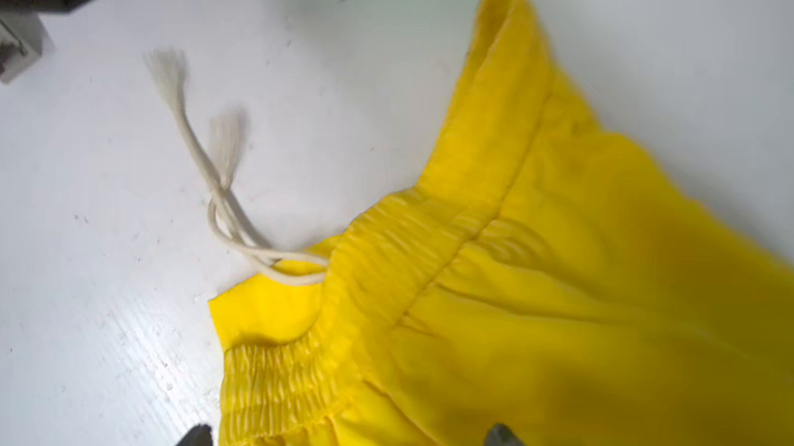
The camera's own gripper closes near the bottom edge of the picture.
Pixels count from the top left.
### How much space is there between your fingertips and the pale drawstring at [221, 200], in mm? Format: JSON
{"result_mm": 187}

